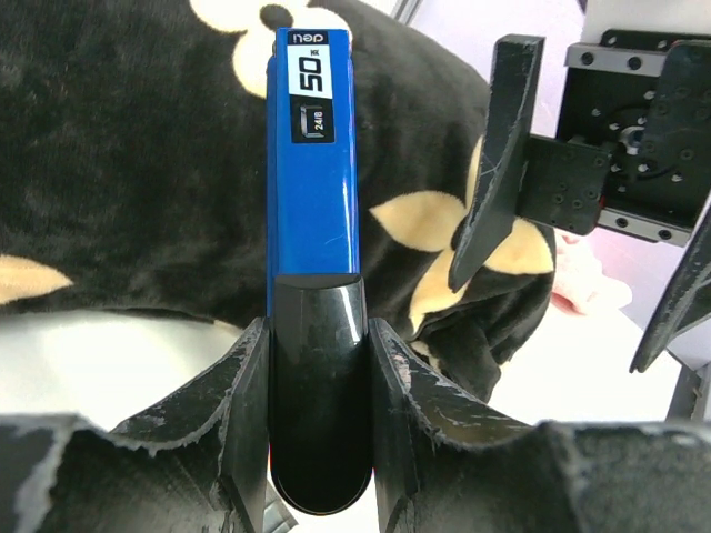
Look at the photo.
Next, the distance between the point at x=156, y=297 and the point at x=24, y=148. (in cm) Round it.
13 centimeters
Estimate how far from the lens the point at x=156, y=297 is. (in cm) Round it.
32 centimeters
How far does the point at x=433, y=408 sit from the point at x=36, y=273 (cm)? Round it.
27 centimeters
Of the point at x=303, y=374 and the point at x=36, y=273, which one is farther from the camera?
the point at x=36, y=273
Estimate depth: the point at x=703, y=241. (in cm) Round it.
19 centimeters
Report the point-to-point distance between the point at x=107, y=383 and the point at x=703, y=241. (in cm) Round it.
33 centimeters
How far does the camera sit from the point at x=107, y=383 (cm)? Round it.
30 centimeters
